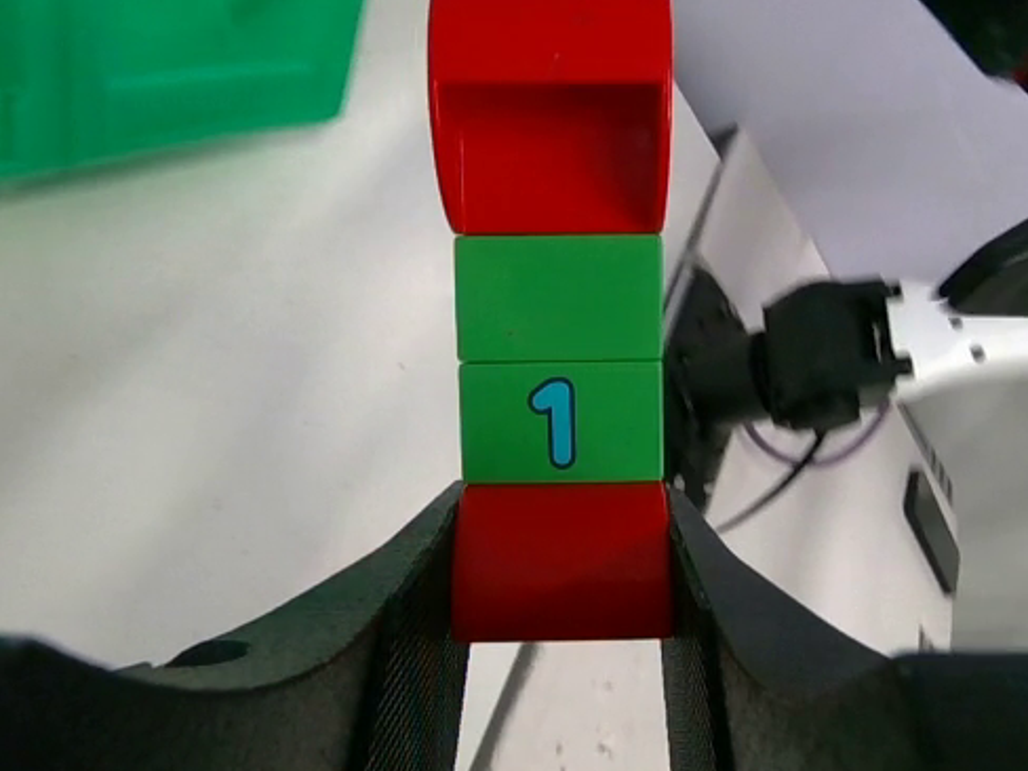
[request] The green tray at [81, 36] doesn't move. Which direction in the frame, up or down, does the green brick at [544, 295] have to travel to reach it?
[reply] up
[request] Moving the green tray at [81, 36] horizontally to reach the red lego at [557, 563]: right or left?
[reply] right
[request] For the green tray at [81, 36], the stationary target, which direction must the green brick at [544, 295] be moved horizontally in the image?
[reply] left
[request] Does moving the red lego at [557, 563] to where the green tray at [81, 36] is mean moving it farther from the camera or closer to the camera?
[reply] farther
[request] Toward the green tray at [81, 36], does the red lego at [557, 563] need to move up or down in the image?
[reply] up
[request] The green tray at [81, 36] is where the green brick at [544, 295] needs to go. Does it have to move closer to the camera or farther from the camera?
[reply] farther
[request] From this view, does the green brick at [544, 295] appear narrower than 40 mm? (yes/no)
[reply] yes
